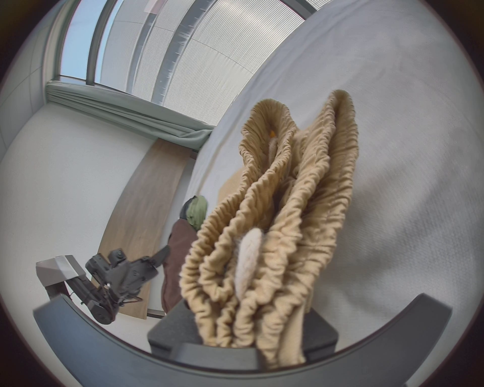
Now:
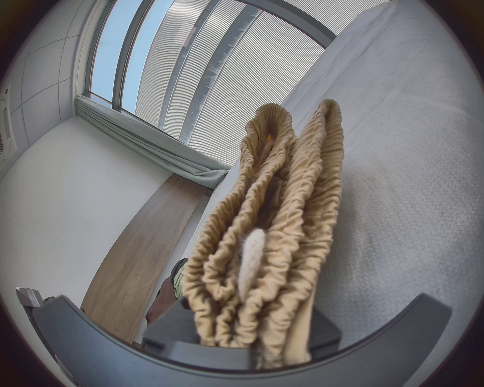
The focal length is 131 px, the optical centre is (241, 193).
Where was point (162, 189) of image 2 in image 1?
[149, 154]
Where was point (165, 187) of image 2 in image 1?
[152, 152]
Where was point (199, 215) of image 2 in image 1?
[188, 175]
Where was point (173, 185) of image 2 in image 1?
[159, 149]
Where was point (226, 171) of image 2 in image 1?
[210, 131]
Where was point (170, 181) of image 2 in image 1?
[155, 146]
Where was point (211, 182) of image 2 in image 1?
[196, 143]
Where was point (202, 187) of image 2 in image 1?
[187, 150]
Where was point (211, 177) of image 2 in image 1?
[195, 137]
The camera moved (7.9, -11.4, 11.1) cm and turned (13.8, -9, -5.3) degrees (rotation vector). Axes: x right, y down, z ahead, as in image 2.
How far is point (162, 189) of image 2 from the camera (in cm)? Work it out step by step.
Same point in image 1: (149, 154)
Lens distortion: too large to triangulate
Depth by eye ≈ 109.4 cm
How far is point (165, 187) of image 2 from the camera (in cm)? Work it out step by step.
Same point in image 1: (152, 152)
Lens distortion: too large to triangulate
Depth by eye ≈ 112.2 cm
